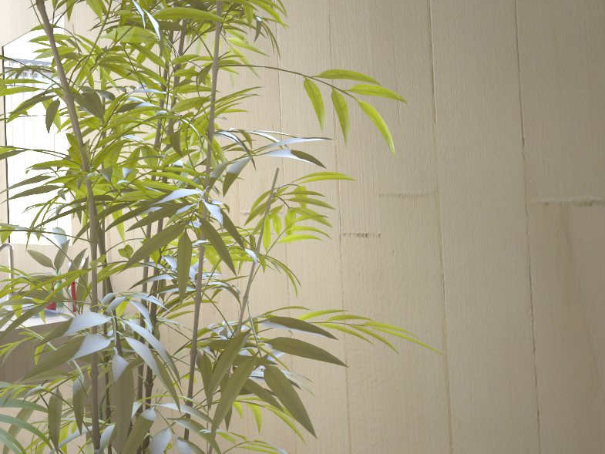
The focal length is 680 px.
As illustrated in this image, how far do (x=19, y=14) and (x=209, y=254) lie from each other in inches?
79.6

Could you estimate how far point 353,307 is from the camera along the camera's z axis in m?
1.47

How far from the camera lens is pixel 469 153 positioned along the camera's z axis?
48.4 inches

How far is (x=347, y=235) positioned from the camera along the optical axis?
4.82 feet

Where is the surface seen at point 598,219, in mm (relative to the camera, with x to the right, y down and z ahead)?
(461, -12, 1065)

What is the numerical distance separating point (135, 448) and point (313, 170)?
2.68ft

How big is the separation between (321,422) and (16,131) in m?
2.00

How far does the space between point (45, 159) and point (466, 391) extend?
1985 millimetres

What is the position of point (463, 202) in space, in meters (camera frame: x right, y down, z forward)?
(0.29, -0.05, 1.25)

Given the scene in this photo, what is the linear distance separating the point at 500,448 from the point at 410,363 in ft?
0.75

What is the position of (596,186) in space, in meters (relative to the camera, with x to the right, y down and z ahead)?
(0.46, -0.06, 1.06)

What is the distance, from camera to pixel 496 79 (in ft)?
3.86

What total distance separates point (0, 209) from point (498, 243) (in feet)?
8.22

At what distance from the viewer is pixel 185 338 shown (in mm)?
1968

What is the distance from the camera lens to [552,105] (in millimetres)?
1105

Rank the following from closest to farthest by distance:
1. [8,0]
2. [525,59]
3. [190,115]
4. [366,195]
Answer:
[190,115] → [525,59] → [366,195] → [8,0]

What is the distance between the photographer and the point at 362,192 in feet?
4.69

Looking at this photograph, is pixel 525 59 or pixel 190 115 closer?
pixel 190 115

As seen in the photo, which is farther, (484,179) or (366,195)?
(366,195)

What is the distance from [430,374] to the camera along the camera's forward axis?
1.33m

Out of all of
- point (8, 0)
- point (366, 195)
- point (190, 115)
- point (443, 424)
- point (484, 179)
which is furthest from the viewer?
point (8, 0)

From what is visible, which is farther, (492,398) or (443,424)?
(443,424)

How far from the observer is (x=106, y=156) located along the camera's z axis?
1.03 metres
